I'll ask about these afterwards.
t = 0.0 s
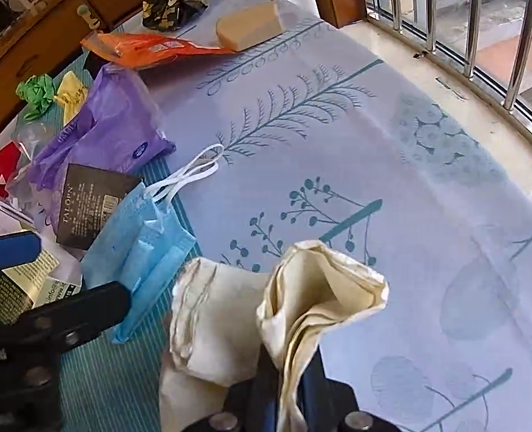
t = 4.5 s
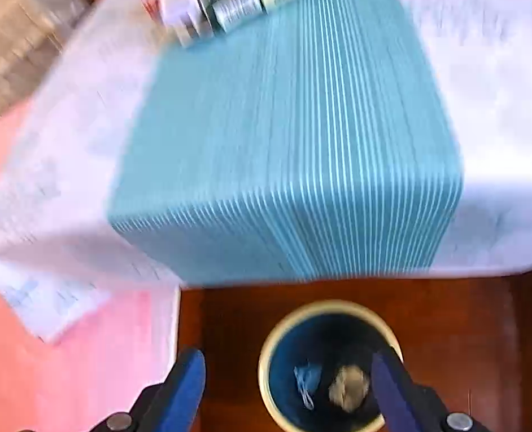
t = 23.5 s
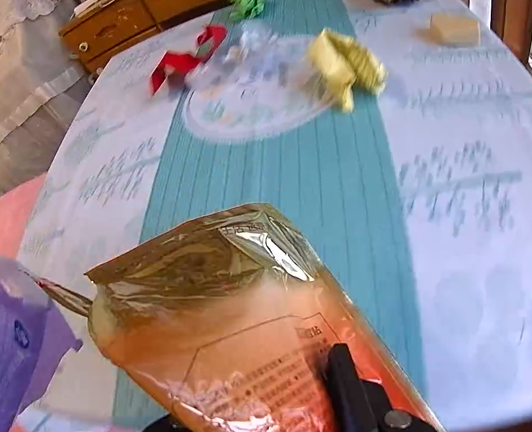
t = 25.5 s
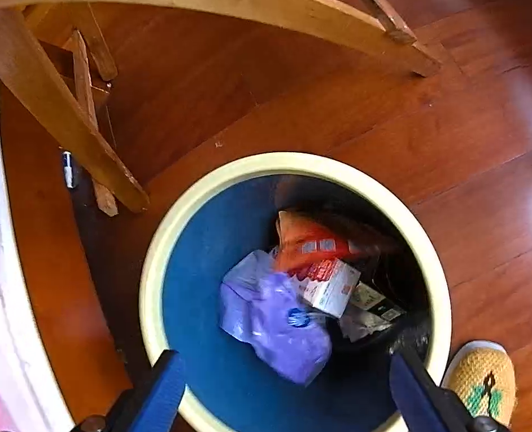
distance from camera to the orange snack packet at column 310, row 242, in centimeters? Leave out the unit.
31.2
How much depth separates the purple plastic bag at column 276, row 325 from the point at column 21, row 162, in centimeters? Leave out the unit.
8.2
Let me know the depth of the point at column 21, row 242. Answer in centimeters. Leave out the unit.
35.3
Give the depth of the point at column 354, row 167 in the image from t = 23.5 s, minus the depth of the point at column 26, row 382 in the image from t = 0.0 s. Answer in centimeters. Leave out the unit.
20.0
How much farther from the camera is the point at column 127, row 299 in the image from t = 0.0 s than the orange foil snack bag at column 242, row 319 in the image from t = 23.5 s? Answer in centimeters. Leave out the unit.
5.0
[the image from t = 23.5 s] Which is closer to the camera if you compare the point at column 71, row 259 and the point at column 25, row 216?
point at column 71, row 259
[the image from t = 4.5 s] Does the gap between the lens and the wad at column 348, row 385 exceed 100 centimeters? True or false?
false
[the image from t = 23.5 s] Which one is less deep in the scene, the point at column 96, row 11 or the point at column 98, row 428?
point at column 98, row 428
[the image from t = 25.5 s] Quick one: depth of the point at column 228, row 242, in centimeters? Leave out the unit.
33.9
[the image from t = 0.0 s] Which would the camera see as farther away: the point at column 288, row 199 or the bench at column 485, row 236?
point at column 288, row 199
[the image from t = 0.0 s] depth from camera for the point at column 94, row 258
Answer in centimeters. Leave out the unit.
20.7
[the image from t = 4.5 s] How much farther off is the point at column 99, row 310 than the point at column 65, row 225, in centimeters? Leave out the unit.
17.7
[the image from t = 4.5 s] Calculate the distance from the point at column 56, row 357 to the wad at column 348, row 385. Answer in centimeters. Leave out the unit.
58.6
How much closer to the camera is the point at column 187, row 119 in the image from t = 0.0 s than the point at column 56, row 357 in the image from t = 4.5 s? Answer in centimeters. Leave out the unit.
9.3
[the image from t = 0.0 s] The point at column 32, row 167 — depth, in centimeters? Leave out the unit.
23.7
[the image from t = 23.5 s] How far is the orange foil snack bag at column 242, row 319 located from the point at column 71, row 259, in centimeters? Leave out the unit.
32.2
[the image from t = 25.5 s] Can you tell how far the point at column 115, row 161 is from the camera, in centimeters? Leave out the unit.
39.7
